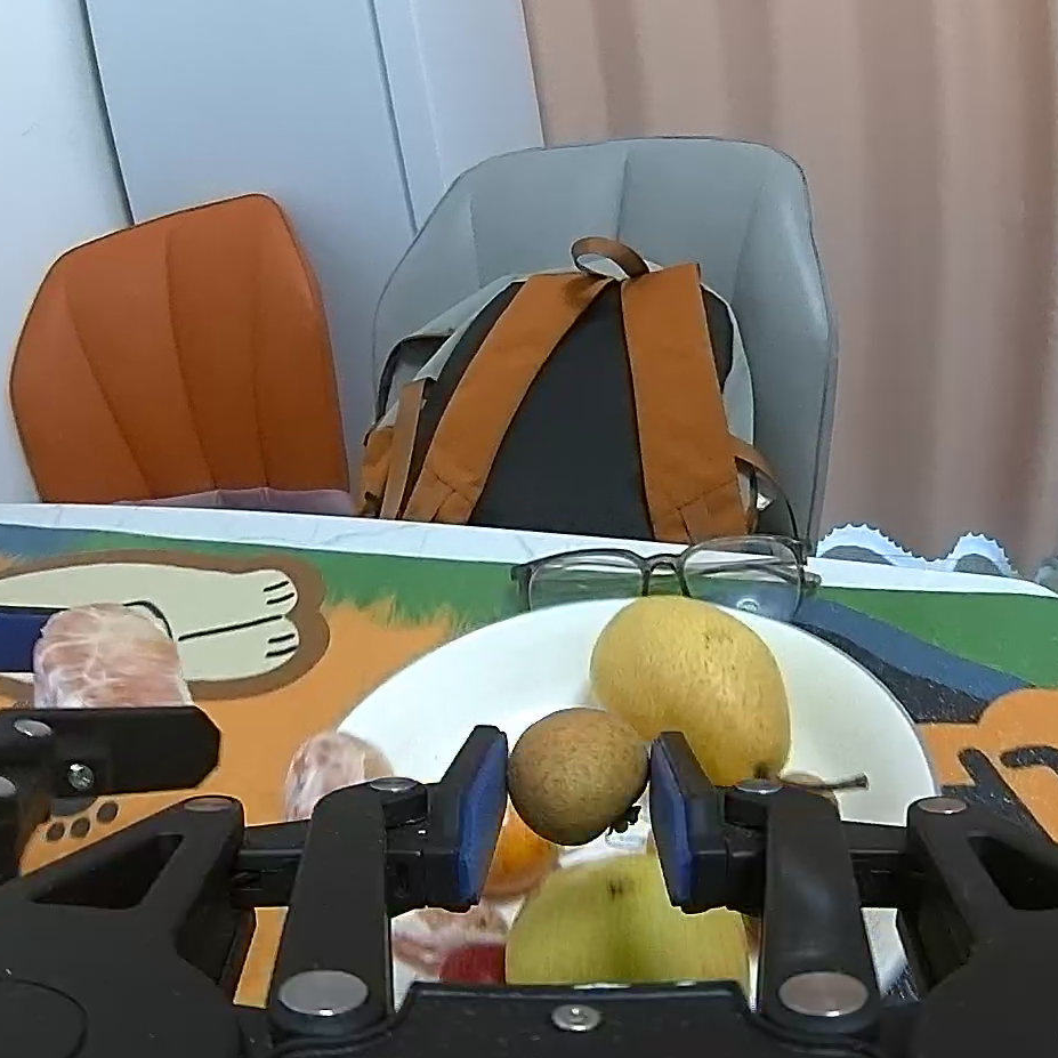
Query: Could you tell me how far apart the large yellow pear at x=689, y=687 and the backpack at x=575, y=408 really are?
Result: Close to 44.4 cm.
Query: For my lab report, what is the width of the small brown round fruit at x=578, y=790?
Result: It's about 2.2 cm across.
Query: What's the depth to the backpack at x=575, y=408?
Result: Maybe 67.9 cm.
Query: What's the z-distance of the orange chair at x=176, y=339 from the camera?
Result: 104.8 cm from the camera.
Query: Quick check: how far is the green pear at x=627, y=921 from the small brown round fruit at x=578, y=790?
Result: That's roughly 7.1 cm.
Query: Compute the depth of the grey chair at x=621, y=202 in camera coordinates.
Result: Estimated at 78.8 cm.
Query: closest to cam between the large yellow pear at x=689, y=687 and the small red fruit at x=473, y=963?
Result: The small red fruit is in front.
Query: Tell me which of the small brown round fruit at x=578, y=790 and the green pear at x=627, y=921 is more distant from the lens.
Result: The green pear, I'd say.
